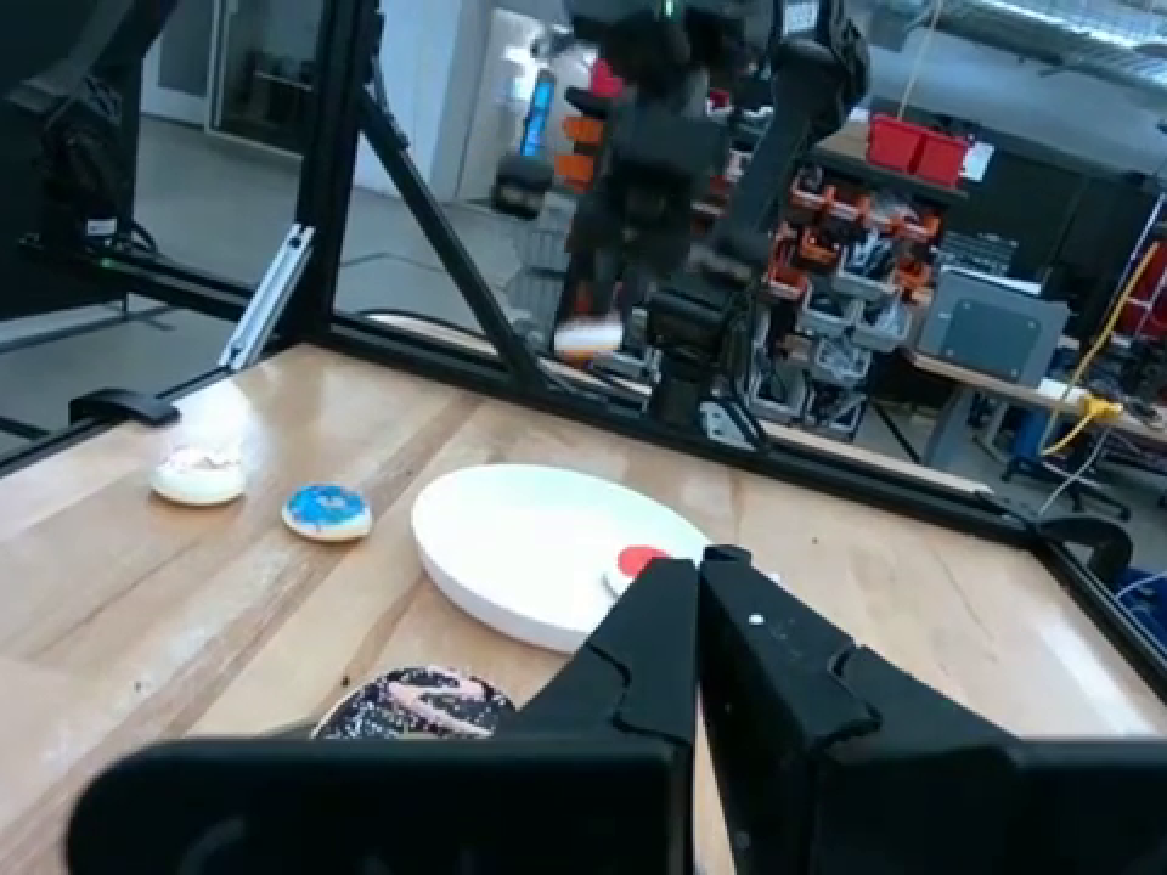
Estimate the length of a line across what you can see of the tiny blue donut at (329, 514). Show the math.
Physical size ≈ 4.7 cm
Edges: (283, 512), (370, 512)
Size in pixels = 370 - 283 = 87 px
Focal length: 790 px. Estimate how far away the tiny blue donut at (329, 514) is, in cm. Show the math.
Distance from the camera = focal length · physical size / size in pixels = 790 · 4.7 / 87 = 42.7 cm
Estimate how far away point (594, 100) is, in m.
2.374
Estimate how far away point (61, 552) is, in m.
0.369
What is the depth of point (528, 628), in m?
0.394
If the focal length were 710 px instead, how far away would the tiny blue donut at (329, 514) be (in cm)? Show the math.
Distance from the camera = focal length · physical size / size in pixels = 710 · 4.7 / 87 = 38.4 cm
